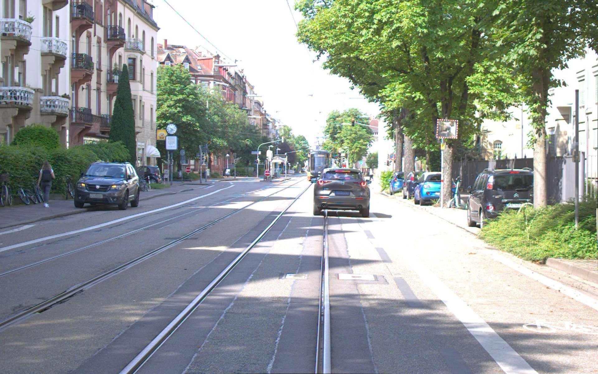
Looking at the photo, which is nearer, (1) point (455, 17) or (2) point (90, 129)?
(1) point (455, 17)

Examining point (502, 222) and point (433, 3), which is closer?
point (502, 222)

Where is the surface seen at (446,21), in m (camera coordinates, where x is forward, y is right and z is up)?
(39.13, 5.48, 5.90)

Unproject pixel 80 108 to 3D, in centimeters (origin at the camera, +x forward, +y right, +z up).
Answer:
(7124, -1448, 493)

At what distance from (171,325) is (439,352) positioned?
2.76 m

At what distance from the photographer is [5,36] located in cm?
5442

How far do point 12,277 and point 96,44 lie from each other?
2475 inches

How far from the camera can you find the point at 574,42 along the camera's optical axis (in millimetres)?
26184

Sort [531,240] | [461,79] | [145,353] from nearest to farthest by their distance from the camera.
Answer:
[145,353]
[531,240]
[461,79]

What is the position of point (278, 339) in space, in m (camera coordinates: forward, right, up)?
(9.64, -0.17, -1.41)

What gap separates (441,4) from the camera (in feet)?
126

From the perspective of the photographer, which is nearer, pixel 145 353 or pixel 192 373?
pixel 192 373

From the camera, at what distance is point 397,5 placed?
41368 millimetres

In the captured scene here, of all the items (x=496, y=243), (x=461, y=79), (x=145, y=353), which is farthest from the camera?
(x=461, y=79)

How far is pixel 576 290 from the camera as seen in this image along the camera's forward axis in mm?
14534

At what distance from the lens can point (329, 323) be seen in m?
10.8

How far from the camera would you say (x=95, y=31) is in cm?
7533

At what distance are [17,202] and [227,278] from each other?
24004 millimetres

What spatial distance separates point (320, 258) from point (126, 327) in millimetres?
8322

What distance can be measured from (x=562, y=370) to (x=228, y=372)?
8.69 feet

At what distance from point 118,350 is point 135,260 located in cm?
853

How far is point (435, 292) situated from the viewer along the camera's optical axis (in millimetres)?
13655

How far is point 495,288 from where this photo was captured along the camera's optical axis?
1443cm
